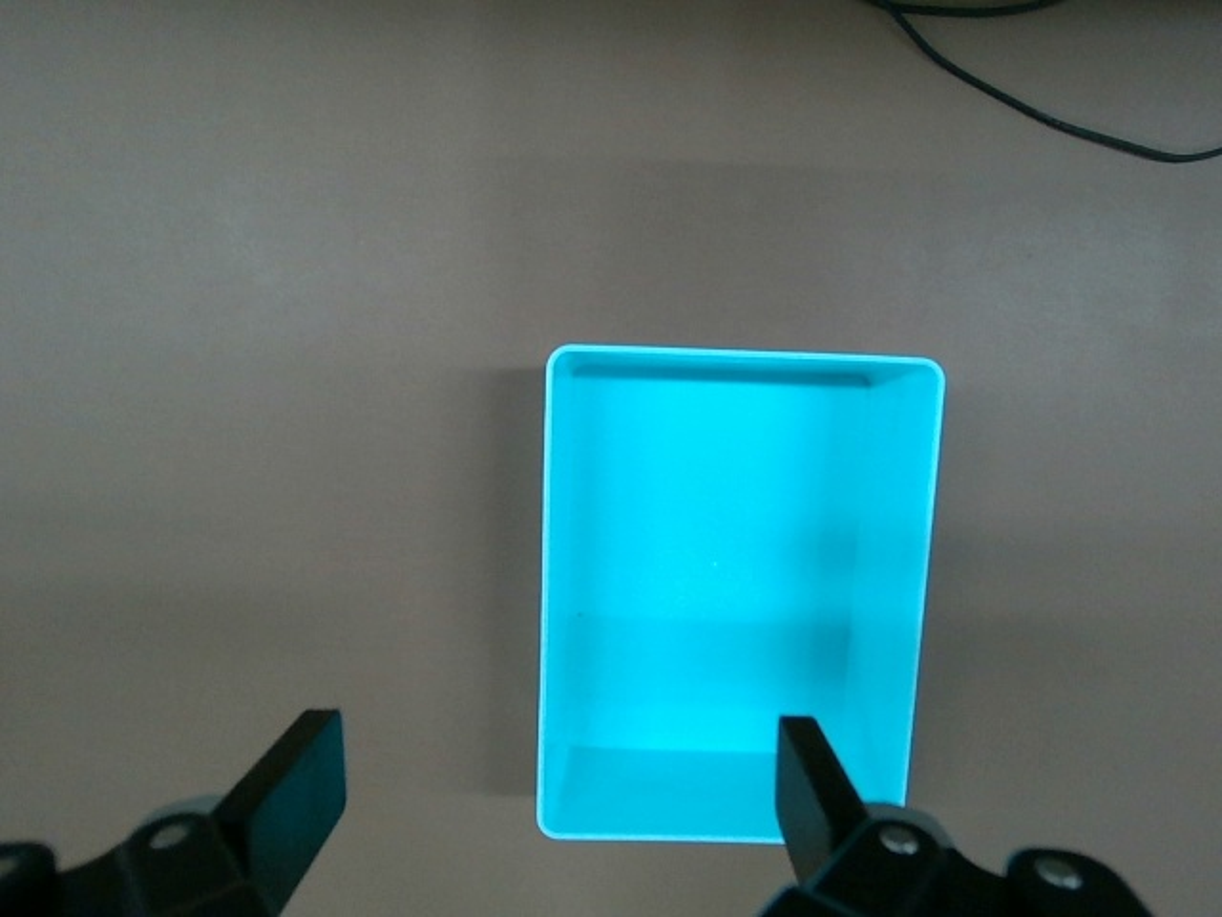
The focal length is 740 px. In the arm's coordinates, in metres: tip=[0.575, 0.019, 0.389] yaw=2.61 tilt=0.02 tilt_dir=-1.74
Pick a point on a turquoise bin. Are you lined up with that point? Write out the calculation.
Turquoise bin: at (739, 495)
Going straight down, the gripper lands at: (599, 488)
Error right in the picture ≈ 0.105 m
Error up in the picture ≈ -0.007 m
Picture right, in the arm's axes = (cos(yaw), sin(yaw)) = (cos(2.61), sin(2.61)) = (-0.862, 0.507)
Picture up, in the arm's axes = (-sin(yaw), cos(yaw)) = (-0.507, -0.862)
Move = error right · picture right + error up · picture up = 0.105 · (-0.862, 0.507) + (-0.007) · (-0.507, -0.862) = (-0.087, 0.059) m
New position = tip + move = (0.575, 0.019) + (-0.087, 0.059) = (0.488, 0.078) m
Distance to move = √((-0.087)² + 0.059²) = 0.105 m
Lined up (within 0.02 m)? 0.105 ≥ 0.02, so no
